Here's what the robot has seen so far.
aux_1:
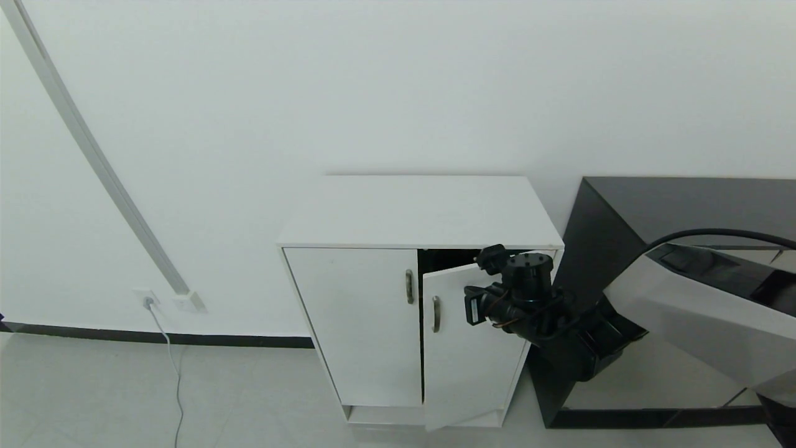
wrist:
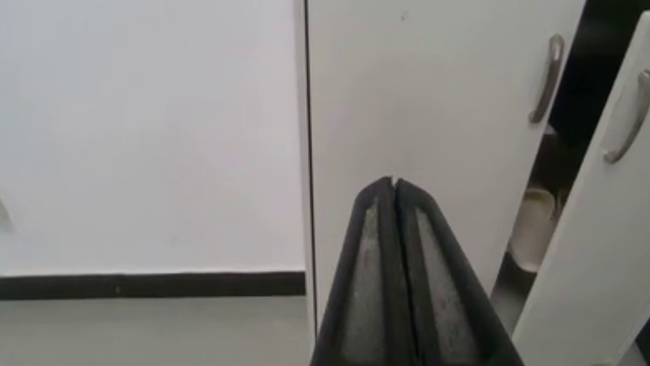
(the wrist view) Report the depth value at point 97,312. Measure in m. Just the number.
1.26
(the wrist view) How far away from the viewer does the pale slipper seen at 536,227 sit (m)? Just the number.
0.87
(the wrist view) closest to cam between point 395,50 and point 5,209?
point 395,50
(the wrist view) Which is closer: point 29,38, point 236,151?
point 29,38
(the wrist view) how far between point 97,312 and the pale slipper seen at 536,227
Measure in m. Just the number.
0.98
